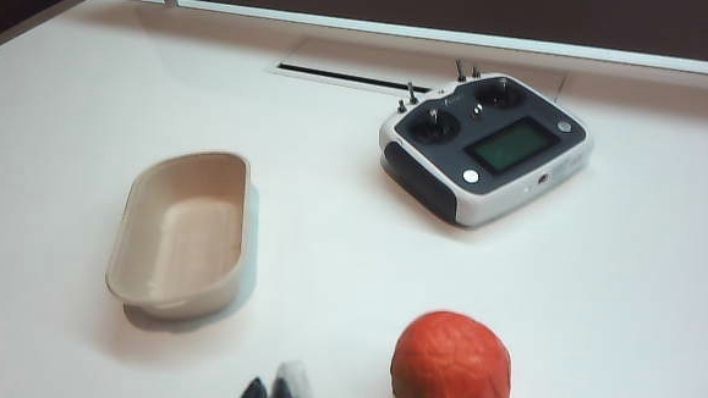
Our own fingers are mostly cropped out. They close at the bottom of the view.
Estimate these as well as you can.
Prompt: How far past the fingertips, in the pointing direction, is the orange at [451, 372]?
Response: 15.9 cm from the fingertips.

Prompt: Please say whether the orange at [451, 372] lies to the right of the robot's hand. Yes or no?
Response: Yes.

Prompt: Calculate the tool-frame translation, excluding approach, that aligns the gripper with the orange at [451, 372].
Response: Go 8.1 cm right and 19.2 cm down.

